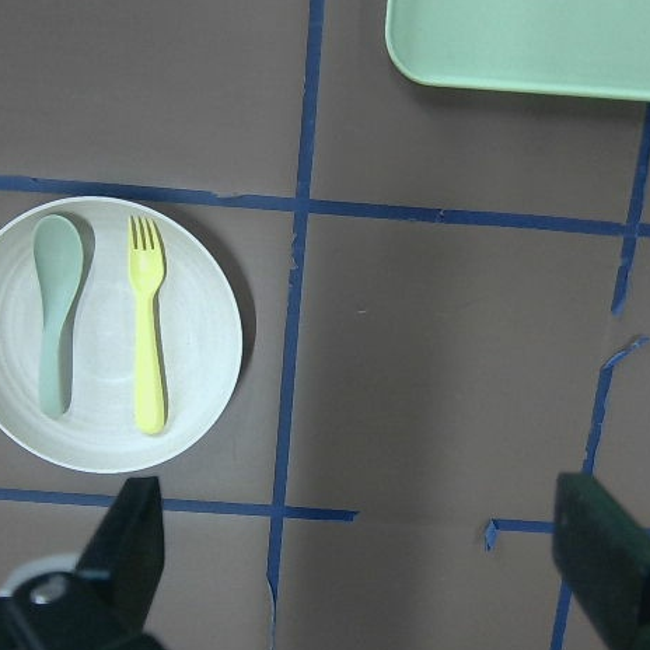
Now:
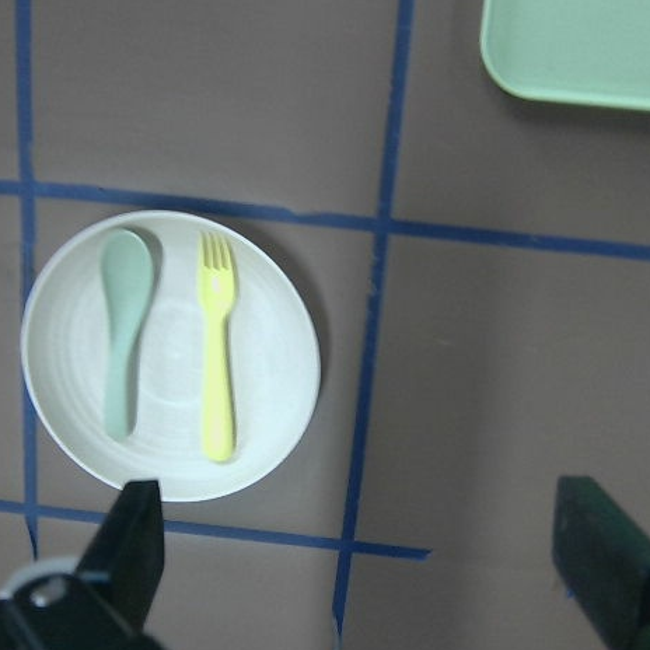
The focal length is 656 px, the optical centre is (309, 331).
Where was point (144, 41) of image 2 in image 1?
[69, 37]
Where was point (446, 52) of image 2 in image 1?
[348, 45]
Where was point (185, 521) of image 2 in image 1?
hidden
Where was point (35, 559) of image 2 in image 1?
out of view
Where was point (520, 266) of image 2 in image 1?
[426, 240]
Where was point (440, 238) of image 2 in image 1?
[352, 216]
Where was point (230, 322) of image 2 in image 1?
[159, 300]
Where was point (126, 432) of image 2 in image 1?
[61, 409]
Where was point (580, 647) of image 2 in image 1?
[503, 600]
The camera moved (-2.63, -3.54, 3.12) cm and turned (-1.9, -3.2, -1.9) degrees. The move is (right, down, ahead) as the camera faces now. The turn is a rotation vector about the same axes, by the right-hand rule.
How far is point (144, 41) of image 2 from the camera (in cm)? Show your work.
Match in image 1: (69, 37)
Lens distortion: small
Without the rotation = (69, 37) rotated by (1.9, 3.2, 1.9) degrees = (116, 9)
Shift in y = 9 − 41 = -32 px
Pixels from centre = 9 − 331 = -322 px
Depth = (focal length × move down − pixels from centre × move ahead) / shift = (656 × (-3.54) − (-322) × 3.12) / (-32) = (-2322.24 − (-1004.64)) / (-32) = -1317.6 / (-32) = 41.2 cm
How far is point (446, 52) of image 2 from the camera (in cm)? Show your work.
Match in image 1: (348, 45)
Lens distortion: small
Without the rotation = (348, 45) rotated by (1.9, 3.2, 1.9) degrees = (396, 19)
Shift in x = 396 − 446 = -50 px
Pixels from centre = 396 − 309 = 87 px
Depth = (focal length × move right − pixels from centre × move ahead) / shift = (656 × (-2.63) − 87 × 3.12) / (-50) = (-1725.28 − 271.44) / (-50) = -1996.72 / (-50) = 39.9 cm
